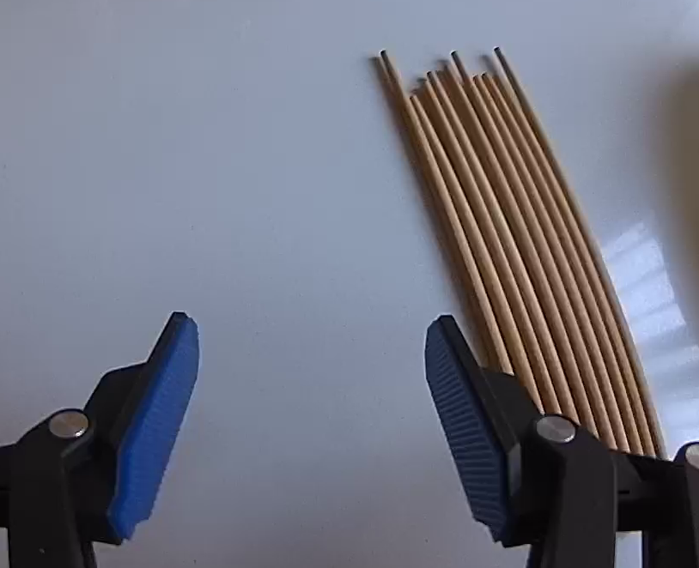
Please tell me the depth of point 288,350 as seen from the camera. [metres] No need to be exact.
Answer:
0.20 metres or so.
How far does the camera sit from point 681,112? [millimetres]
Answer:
Close to 279 millimetres.
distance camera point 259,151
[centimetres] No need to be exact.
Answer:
Close to 23 centimetres.
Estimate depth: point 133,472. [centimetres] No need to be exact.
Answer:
It's about 7 centimetres away.
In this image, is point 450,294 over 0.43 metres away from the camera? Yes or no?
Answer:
No.
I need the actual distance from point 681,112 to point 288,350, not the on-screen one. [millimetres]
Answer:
Best guess: 282 millimetres.
